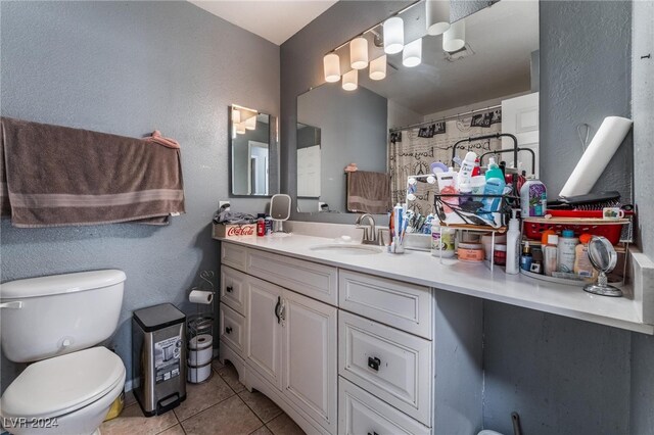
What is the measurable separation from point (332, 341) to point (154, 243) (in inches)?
50.5

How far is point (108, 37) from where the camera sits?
4.97 feet

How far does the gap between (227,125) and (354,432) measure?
196 centimetres

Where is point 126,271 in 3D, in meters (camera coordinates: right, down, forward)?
(-1.16, 0.31, 1.57)

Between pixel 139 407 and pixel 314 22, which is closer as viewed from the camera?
pixel 139 407

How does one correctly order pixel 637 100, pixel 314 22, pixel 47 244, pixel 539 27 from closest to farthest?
pixel 637 100, pixel 539 27, pixel 47 244, pixel 314 22

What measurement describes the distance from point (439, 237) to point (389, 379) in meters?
0.56

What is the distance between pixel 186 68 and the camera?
1792 mm

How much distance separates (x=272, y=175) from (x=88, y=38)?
1300mm

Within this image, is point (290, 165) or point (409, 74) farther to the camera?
point (290, 165)

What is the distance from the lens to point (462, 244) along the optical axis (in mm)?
1075

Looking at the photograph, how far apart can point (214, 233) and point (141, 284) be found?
512mm

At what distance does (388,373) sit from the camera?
2.97 ft

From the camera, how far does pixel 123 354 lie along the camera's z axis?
5.16 ft

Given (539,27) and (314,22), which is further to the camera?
(314,22)

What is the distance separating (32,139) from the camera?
4.10ft

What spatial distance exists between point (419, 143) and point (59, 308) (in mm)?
1880

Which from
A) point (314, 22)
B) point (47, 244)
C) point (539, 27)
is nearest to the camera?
point (539, 27)

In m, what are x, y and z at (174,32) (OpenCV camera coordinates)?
(-0.98, -1.19, 1.75)

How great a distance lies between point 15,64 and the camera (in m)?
1.27

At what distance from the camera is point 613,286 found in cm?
70

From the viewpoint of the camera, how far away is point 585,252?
76 cm

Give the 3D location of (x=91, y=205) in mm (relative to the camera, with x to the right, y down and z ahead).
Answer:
(-1205, -60, 1387)
